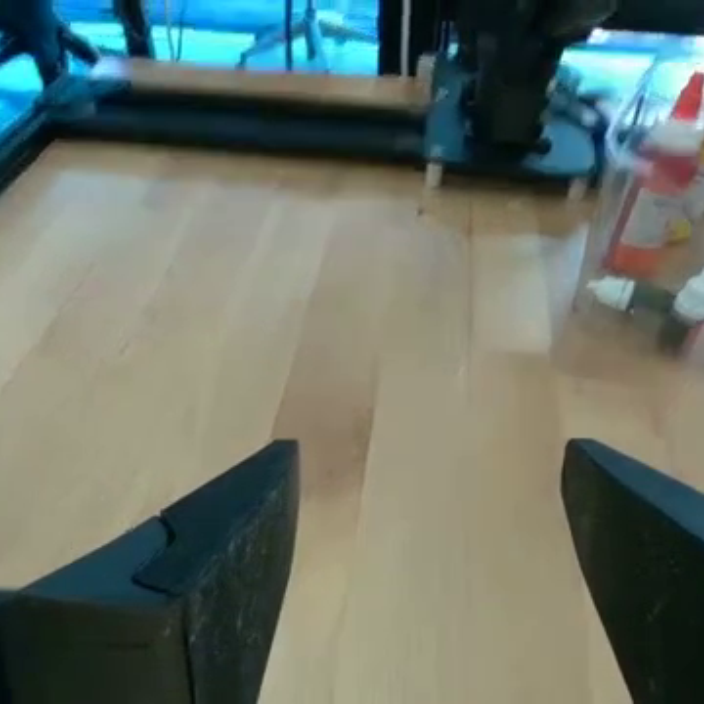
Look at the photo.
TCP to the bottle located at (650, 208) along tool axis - 0.245 m
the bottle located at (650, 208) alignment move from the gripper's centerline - 0.143 m to the right; 0.016 m up
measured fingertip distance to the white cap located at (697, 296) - 0.278 m
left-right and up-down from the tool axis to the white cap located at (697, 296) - 0.165 m to the right; 0.026 m down
